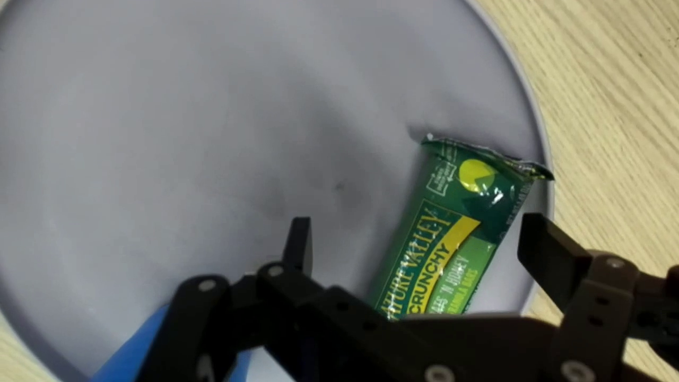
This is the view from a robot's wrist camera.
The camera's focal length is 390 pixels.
The camera is separated from point (593, 162) by 0.181 m.
Relative to the camera, point (218, 40) sits at a depth of 0.163 m.
From the look of it, point (478, 72) is 0.160 m from the camera.
Of the pair point (590, 271) and point (251, 96), the one farther out is point (251, 96).
From the viewpoint of this photo, point (198, 57) is 0.165 m away.
